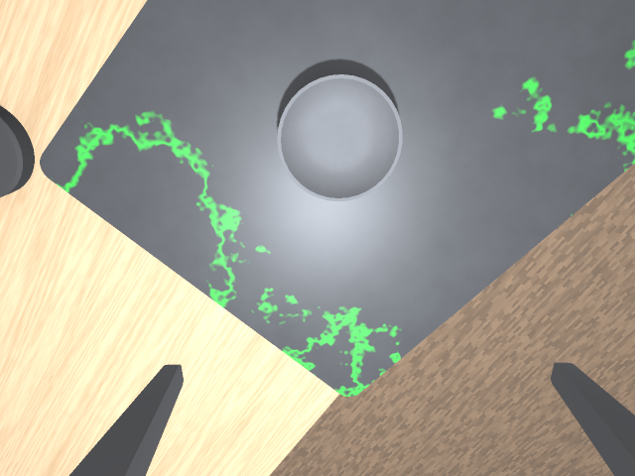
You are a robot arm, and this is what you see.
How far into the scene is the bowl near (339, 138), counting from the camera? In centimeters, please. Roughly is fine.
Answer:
39
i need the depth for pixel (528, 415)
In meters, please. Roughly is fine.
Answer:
1.58
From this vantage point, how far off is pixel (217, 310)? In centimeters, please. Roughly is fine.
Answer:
46
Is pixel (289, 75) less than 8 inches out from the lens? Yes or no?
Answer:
No
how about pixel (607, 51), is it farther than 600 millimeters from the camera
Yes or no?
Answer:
No
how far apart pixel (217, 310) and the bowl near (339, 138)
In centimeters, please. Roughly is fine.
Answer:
22
